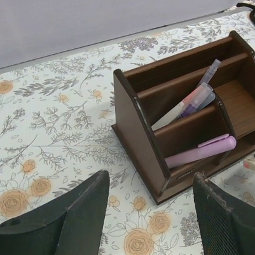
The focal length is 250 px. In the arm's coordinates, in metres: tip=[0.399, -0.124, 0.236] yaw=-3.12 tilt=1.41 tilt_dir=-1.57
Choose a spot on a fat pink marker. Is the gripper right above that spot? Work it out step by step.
Fat pink marker: at (201, 151)
Spot straight below the gripper: (133, 241)
Error right in the image ≈ 0.076 m
Error up in the image ≈ 0.095 m
Image right, in the arm's axes = (cos(yaw), sin(yaw)) = (cos(-3.12), sin(-3.12)) = (-1.000, -0.022)
Image up, in the arm's axes = (-sin(yaw), cos(yaw)) = (0.022, -1.000)
Move = error right * image right + error up * image up = 0.076 * (-1.000, -0.022) + 0.095 * (0.022, -1.000) = (-0.074, -0.097) m
Target = tip + move = (0.399, -0.124) + (-0.074, -0.097) = (0.325, -0.221) m
Length of the move = sqrt((-0.074)^2 + (-0.097)^2) = 0.122 m
Lined up (within 0.02 m)? 0.122 >= 0.02, so no
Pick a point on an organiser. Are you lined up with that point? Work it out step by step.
Organiser: at (144, 97)
Spot straight below the gripper: (133, 241)
Error right in the image ≈ 0.000 m
Error up in the image ≈ 0.132 m
Image right, in the arm's axes = (cos(yaw), sin(yaw)) = (cos(-3.12), sin(-3.12)) = (-1.000, -0.022)
Image up, in the arm's axes = (-sin(yaw), cos(yaw)) = (0.022, -1.000)
Move = error right * image right + error up * image up = 0.000 * (-1.000, -0.022) + 0.132 * (0.022, -1.000) = (0.003, -0.132) m
Target = tip + move = (0.399, -0.124) + (0.003, -0.132) = (0.402, -0.256) m
Length of the move = sqrt(0.003^2 + (-0.132)^2) = 0.132 m
Lined up (within 0.02 m)? 0.132 >= 0.02, so no
